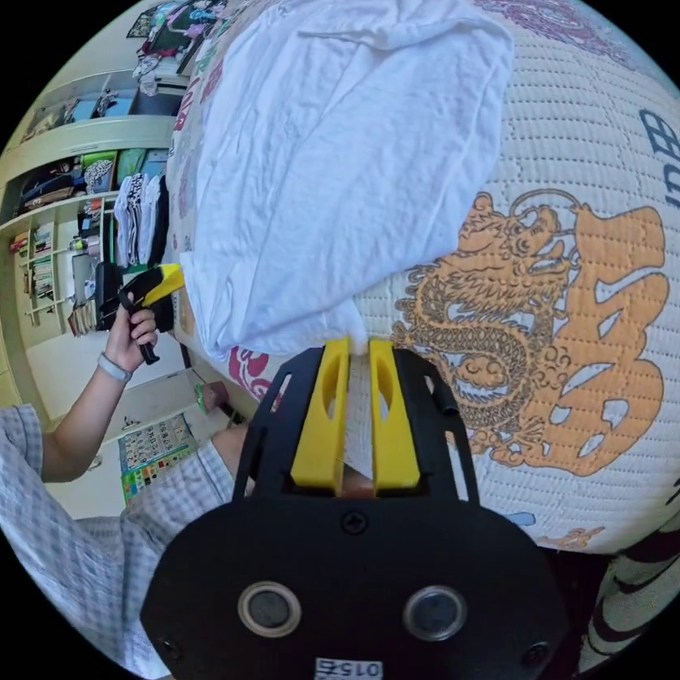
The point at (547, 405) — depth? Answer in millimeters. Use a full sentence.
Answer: As far as I can tell, the point at (547, 405) is 102 mm from the camera.
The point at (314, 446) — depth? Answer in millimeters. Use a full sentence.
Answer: As far as I can tell, the point at (314, 446) is 68 mm from the camera.
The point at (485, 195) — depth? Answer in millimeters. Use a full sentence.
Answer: As far as I can tell, the point at (485, 195) is 101 mm from the camera.
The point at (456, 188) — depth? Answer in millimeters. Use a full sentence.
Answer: As far as I can tell, the point at (456, 188) is 105 mm from the camera.
